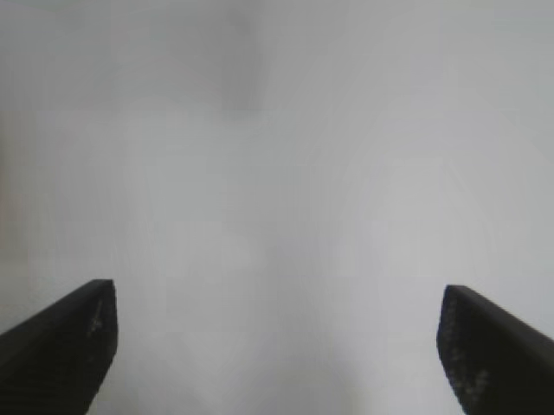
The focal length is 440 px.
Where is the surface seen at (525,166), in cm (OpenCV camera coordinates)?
(16.0, -2.1, 29.3)

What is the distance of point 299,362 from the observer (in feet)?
1.076

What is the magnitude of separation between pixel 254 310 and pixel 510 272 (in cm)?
18.1

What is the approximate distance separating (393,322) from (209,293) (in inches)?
5.27

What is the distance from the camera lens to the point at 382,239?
30.6cm

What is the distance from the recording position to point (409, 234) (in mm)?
305

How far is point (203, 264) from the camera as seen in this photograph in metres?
0.309

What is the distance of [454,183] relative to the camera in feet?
0.971

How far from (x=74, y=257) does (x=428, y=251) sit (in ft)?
0.801

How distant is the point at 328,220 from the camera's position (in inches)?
11.81

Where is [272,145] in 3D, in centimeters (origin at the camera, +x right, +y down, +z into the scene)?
(-0.5, -3.4, 28.6)

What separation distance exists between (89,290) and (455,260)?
10.34 inches

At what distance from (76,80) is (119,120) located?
0.112ft

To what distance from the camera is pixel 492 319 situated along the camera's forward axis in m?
0.098

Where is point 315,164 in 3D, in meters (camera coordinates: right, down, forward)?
(0.023, -0.022, 0.289)

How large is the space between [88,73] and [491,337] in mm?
267

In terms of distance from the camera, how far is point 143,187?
29.6 cm

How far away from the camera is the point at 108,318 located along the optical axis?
0.375 ft
